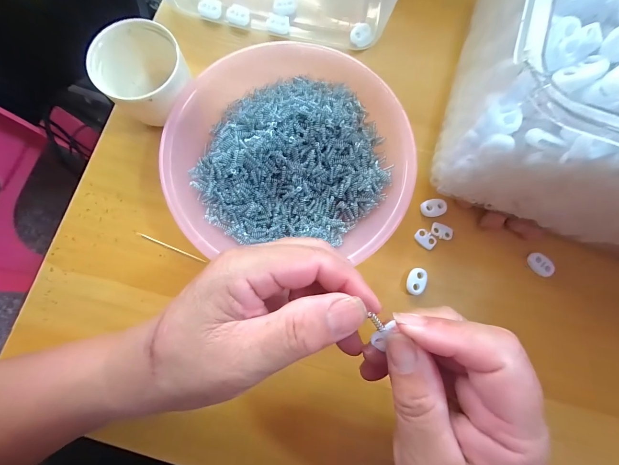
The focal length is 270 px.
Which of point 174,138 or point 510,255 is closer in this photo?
point 174,138

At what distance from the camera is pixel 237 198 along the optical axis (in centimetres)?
21.6

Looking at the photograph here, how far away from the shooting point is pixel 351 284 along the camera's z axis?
0.130 m

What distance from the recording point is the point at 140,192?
0.240 meters

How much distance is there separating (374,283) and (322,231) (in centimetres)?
6.1

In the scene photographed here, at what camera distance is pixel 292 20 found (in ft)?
0.897

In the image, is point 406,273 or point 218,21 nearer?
point 406,273

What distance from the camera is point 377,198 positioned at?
0.219m

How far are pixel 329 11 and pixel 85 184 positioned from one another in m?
0.283

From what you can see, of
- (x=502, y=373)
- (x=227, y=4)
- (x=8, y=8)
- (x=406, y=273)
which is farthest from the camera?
(x=8, y=8)

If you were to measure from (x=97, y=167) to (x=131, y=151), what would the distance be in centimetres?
3.1

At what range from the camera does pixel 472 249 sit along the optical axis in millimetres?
241

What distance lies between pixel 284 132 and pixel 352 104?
65mm

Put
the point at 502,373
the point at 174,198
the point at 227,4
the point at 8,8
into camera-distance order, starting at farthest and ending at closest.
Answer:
the point at 8,8, the point at 227,4, the point at 174,198, the point at 502,373

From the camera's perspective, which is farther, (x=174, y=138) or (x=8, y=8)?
(x=8, y=8)

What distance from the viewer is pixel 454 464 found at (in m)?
0.113

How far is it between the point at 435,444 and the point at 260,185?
0.613ft

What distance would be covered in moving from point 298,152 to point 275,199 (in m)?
0.042

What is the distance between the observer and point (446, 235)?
23.5 cm

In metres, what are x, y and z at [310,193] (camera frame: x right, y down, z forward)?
(0.001, -0.032, 0.225)

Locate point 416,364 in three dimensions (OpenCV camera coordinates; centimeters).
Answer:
(4.7, 5.8, 12.1)

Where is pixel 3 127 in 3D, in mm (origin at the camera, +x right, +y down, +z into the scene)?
(-472, -163, 421)

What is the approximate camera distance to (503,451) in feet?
0.344
